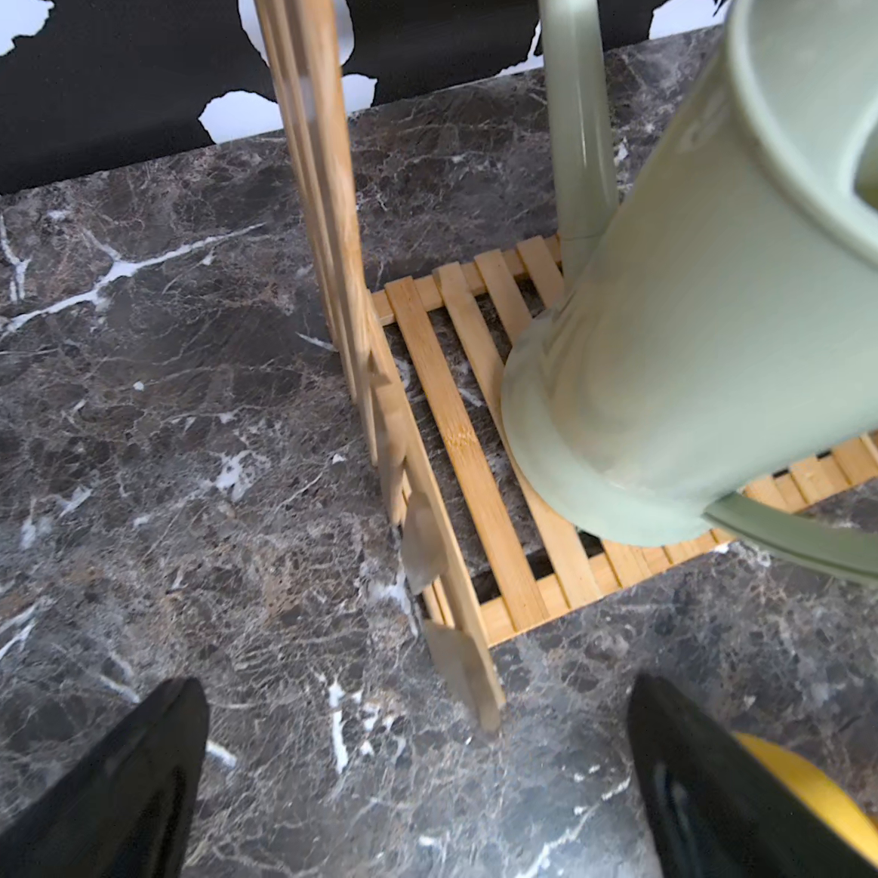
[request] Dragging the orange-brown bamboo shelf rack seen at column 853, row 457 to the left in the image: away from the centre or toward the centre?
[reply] toward the centre
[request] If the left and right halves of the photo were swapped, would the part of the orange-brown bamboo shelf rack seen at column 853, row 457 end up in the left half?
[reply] yes
